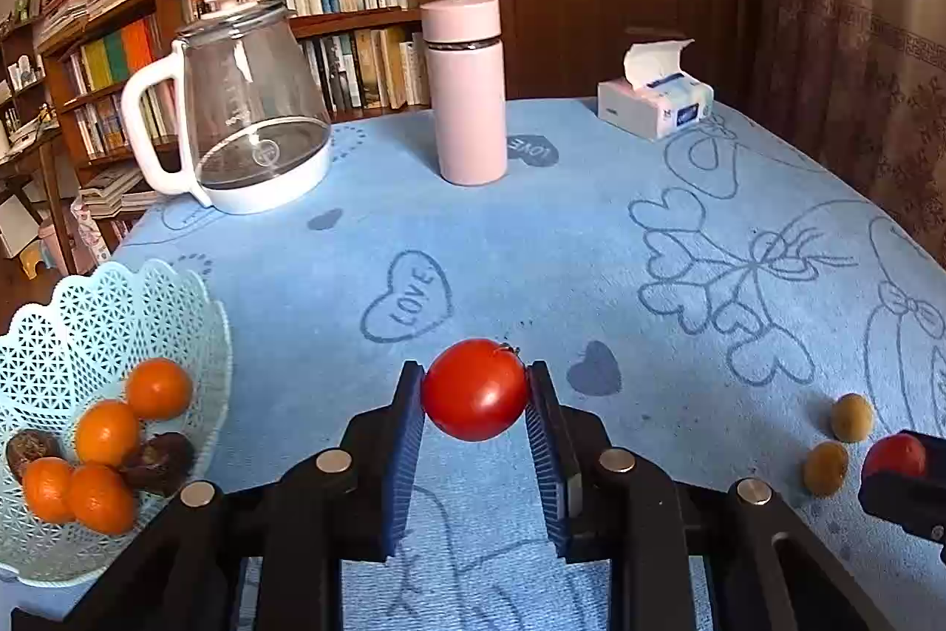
Does the pale pink cylindrical flask need a bigger clear spot on the shelf than the red tomato seen at 477,386 before the robot sets it down? Yes.
If pixel rows were numbered from the bottom of the photo upward, which of the red tomato seen at 477,386 or the pale pink cylindrical flask would sit on a lower-numbered row? The red tomato.
Suppose the pale pink cylindrical flask exactly fills one box and the red tomato seen at 477,386 exactly fills another. Which box holds the red tomato seen at 477,386, the bigger box or the smaller box? The smaller box.
